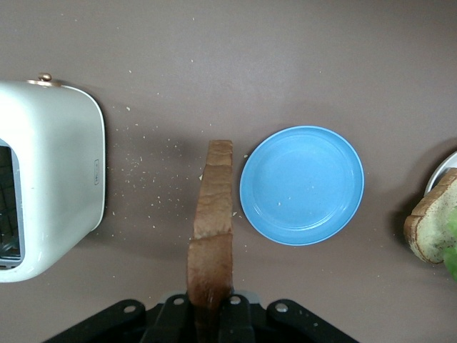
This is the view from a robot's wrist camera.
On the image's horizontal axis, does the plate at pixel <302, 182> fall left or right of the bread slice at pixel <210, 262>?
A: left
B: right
B
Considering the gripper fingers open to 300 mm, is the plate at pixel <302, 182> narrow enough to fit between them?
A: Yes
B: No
A
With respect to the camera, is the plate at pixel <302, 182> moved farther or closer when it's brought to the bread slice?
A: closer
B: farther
A
